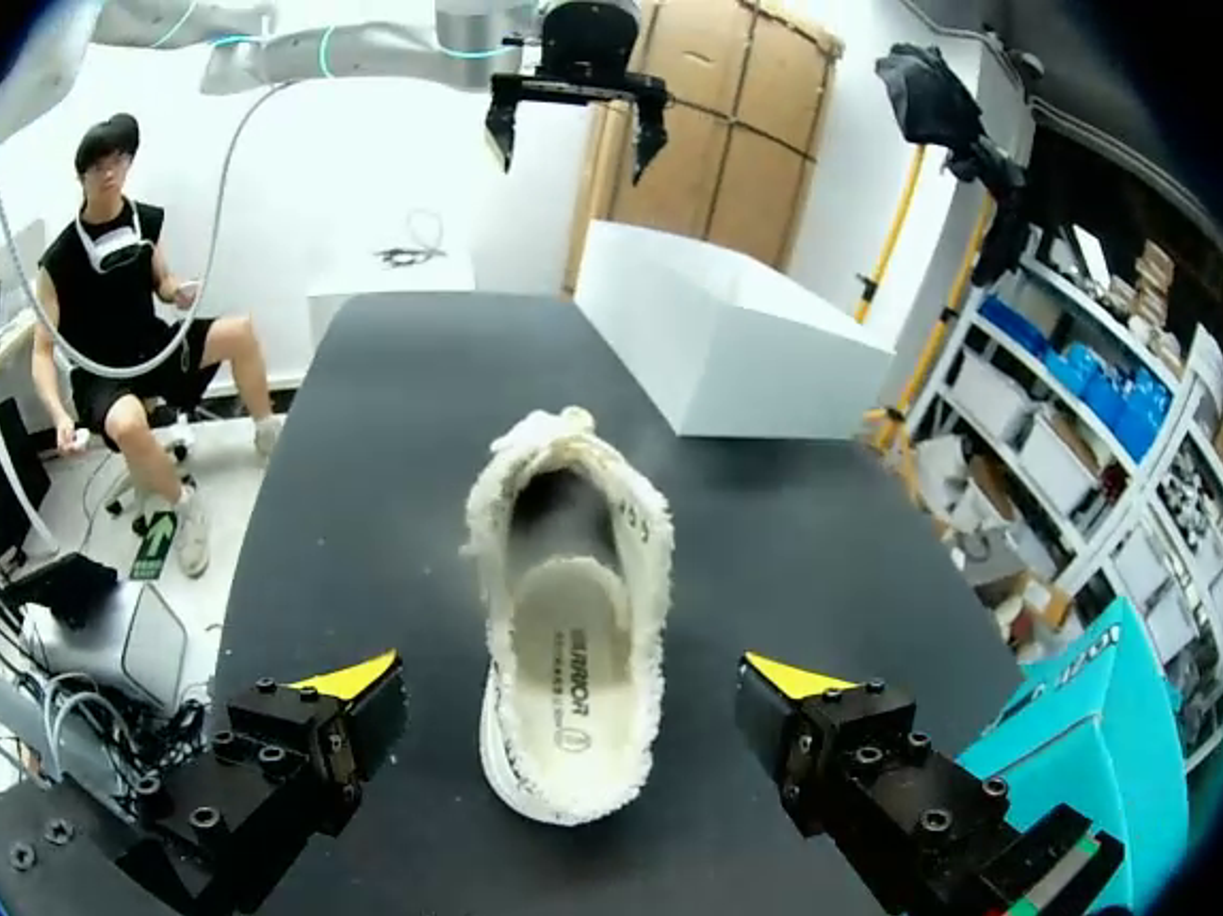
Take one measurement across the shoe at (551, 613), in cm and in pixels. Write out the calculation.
True size ~ 7.6 cm
Endpoints: (484, 609), (665, 622)
Size in the image = sqrt((665 - 484)**2 + (622 - 609)**2) = 181 px
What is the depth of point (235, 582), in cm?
22.4
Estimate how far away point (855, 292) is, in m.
1.578
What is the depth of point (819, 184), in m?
1.235
